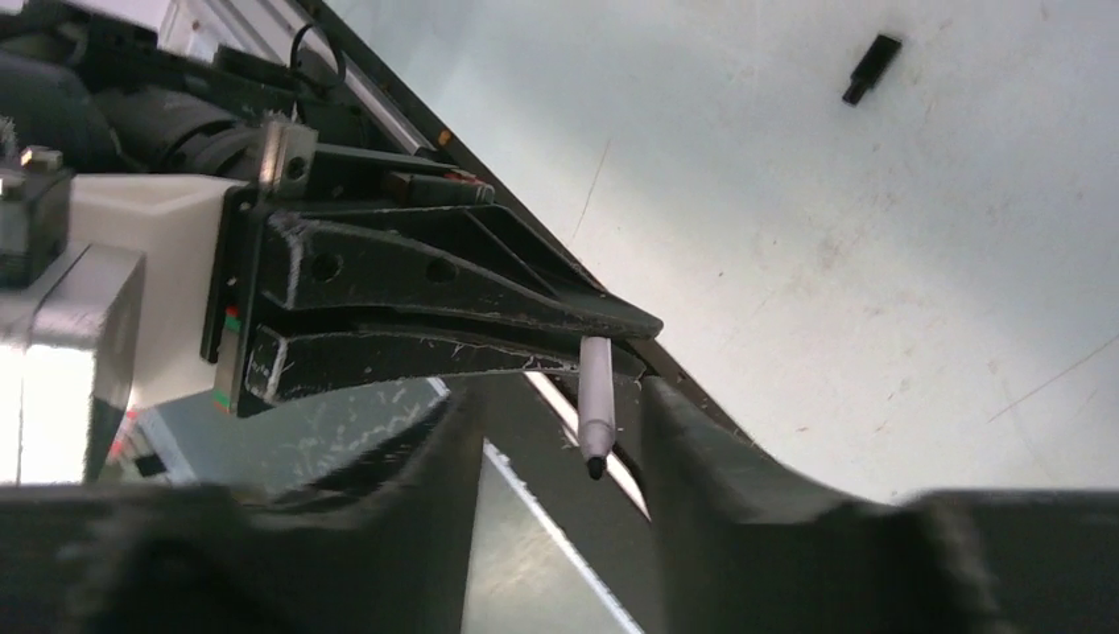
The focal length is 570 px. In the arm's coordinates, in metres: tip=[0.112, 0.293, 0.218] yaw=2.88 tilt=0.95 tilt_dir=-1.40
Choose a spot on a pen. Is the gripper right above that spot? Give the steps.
Pen: at (595, 362)
Going straight down, the gripper lands at: (591, 376)
Gap right in the picture: about -0.002 m
Gap up in the picture: about 0.003 m
Picture right, in the arm's axes = (cos(yaw), sin(yaw)) = (cos(2.88), sin(2.88)) = (-0.966, 0.259)
Picture up, in the arm's axes = (-sin(yaw), cos(yaw)) = (-0.259, -0.966)
Move = gap right * picture right + gap up * picture up = -0.002 * (-0.966, 0.259) + 0.003 * (-0.259, -0.966) = (0.001, -0.003) m
Target = tip + move = (0.112, 0.293) + (0.001, -0.003) = (0.113, 0.290) m
Distance to move = sqrt(0.001^2 + (-0.003)^2) = 0.003 m
Lined up (within 0.02 m)? 0.003 < 0.02, so yes
